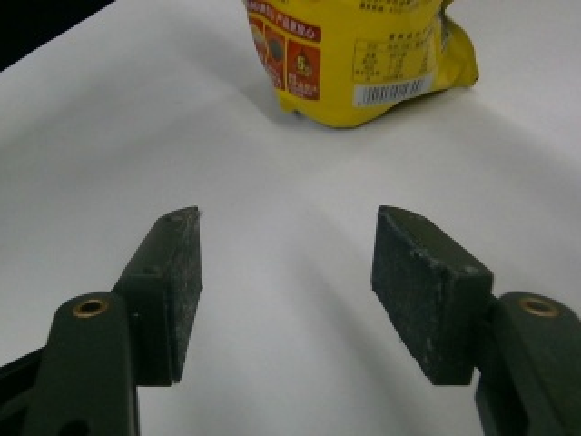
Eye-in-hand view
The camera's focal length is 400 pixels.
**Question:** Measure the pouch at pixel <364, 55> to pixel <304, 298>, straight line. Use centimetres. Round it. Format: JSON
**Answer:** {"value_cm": 10}

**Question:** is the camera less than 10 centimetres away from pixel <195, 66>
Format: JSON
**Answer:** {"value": false}

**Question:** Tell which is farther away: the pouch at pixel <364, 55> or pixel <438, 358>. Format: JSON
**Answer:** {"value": "pouch at pixel <364, 55>"}

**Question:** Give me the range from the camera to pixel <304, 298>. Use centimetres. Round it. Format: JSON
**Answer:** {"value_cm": 15}

